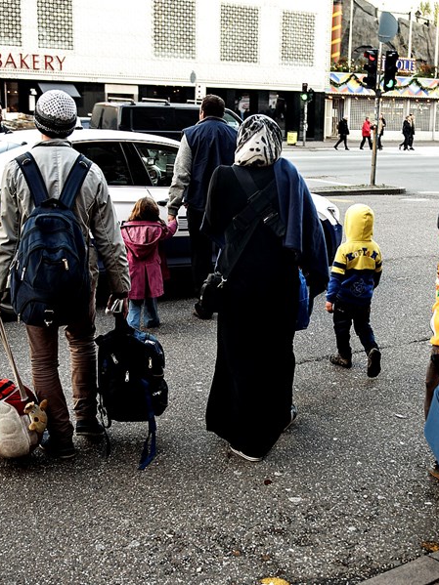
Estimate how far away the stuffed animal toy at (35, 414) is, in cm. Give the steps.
Opposite edges: (35, 402), (35, 433)
Actual span ≈ 15.3 cm
Span in the image = 433 - 402 = 31 px
Focal length ≈ 860 px
Distance from the camera = focal length · actual span / span in the image = 860 · 15.3 / 31 = 424.5 cm
